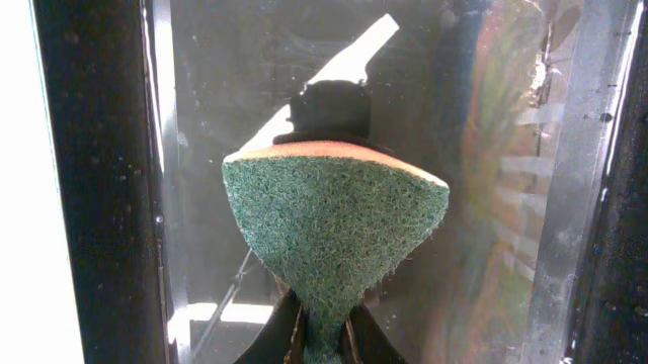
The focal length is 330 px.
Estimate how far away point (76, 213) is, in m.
0.098
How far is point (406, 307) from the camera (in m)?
0.138
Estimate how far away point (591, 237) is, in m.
0.127
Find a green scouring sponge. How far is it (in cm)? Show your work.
Pixel: (338, 207)
Endpoints: (223, 165), (380, 276)
Size in pixels = √((380 - 223)² + (276 - 165)²) = 192 px
Real size ≈ 5.0 cm
Depth = focal length × real size / size in pixels = 330 × 5.0 / 192 = 8.6 cm
